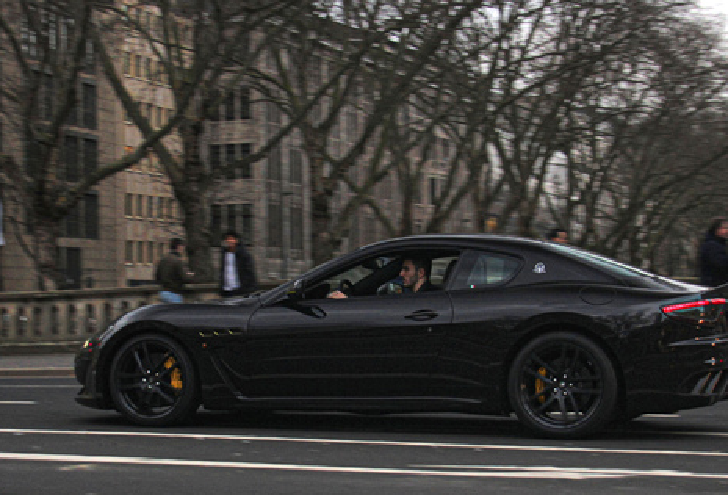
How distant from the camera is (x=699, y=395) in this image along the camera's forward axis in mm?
8223

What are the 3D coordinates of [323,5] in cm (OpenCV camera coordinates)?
(-94, -559, 2980)

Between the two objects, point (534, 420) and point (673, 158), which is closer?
point (534, 420)

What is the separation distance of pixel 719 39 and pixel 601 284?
36.3 m

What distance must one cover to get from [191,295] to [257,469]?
55.8ft

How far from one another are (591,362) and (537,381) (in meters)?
0.39

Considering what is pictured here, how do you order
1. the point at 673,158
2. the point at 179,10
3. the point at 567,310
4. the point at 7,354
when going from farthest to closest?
the point at 673,158
the point at 179,10
the point at 7,354
the point at 567,310

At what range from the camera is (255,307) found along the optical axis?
363 inches

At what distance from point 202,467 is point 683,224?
2551 inches

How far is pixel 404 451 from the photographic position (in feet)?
26.3

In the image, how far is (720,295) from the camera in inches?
335

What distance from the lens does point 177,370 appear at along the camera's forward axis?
943 cm

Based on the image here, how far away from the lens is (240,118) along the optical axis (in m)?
78.6

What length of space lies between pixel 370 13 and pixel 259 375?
24.2m

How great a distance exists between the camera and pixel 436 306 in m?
8.78

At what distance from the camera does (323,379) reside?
891 cm

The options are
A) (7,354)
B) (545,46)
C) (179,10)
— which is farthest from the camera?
(545,46)

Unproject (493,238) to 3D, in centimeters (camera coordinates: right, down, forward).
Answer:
(91, -6, 898)

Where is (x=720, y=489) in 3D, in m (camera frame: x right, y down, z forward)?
(1.83, 1.24, 6.55)

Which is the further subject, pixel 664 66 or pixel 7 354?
pixel 664 66

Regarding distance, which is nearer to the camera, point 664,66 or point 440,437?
point 440,437

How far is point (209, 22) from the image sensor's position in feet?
94.6

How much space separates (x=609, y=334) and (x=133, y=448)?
315 centimetres
